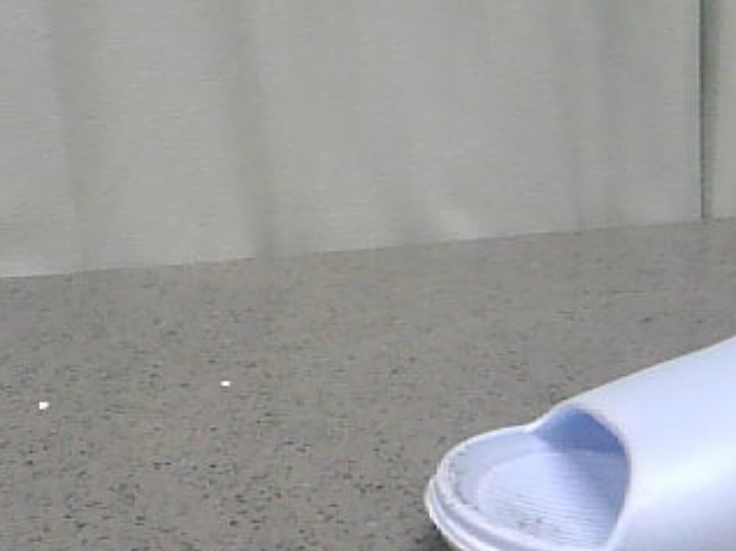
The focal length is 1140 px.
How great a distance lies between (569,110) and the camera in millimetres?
649

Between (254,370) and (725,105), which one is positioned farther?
(725,105)

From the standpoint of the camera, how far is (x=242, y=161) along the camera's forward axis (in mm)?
633

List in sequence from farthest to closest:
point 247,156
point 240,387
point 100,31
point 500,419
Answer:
point 247,156 → point 100,31 → point 240,387 → point 500,419

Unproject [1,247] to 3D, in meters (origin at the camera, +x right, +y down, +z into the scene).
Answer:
(-0.199, -0.015, 0.617)

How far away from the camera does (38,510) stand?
0.362m

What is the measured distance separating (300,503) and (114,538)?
59 mm

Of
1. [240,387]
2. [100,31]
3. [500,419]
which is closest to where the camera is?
[500,419]

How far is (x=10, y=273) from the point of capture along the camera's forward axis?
24.51 inches

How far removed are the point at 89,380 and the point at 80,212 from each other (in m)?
0.173

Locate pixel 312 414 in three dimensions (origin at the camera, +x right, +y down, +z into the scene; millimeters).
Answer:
(-21, 52, 424)

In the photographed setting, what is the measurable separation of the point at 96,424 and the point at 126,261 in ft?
0.710

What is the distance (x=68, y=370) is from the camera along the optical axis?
0.481 m

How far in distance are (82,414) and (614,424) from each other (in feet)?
0.713

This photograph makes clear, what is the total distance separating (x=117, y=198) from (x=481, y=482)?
0.361 metres

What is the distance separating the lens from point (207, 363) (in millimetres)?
482

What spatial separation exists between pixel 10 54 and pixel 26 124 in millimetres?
36

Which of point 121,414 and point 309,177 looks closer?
point 121,414

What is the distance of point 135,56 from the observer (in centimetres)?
60.0

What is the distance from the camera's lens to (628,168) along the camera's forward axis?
0.663m

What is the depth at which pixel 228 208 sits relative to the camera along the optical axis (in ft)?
2.083

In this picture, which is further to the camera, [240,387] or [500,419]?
[240,387]

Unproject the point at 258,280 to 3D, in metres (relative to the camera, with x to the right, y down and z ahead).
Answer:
(-0.057, 0.002, 0.598)
